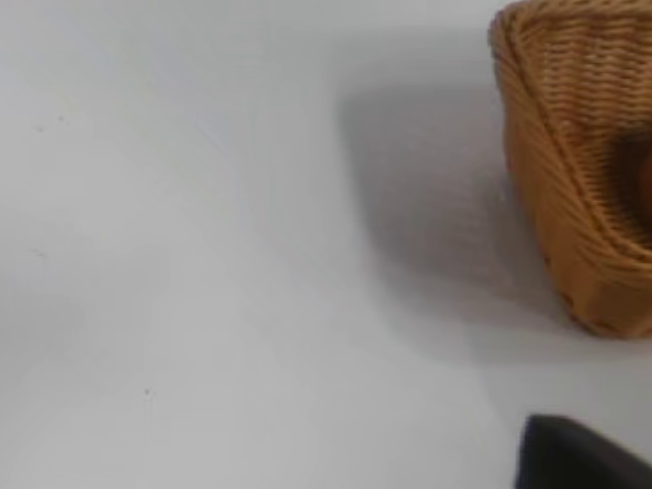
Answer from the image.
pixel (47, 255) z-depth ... 465 millimetres.
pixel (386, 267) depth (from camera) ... 488 millimetres.
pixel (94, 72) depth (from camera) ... 566 millimetres.
